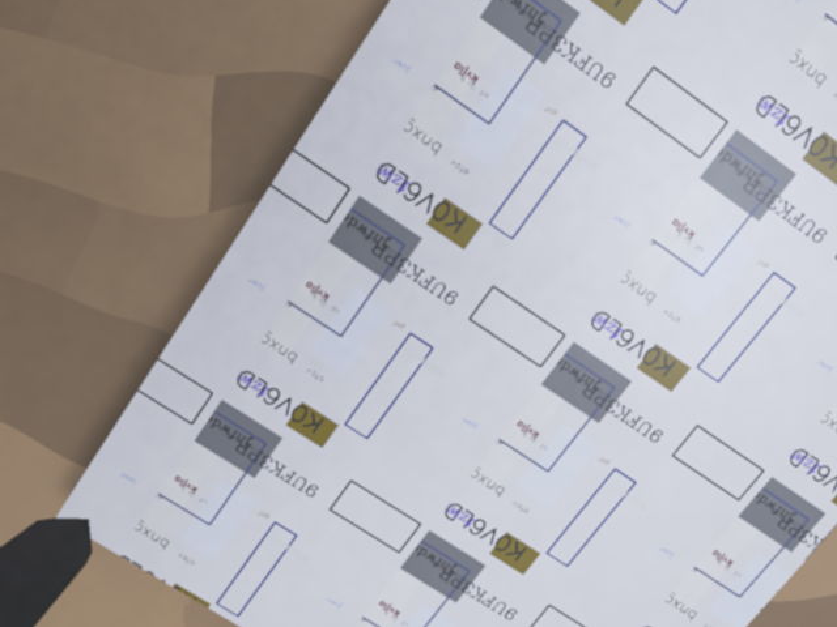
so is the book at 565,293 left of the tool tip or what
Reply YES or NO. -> NO.
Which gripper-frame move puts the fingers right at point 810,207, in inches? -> 2.6 inches to the right / 1.3 inches up / 3.0 inches forward.
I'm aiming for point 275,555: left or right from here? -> Left.
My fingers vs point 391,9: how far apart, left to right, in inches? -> 0.8 inches to the left.
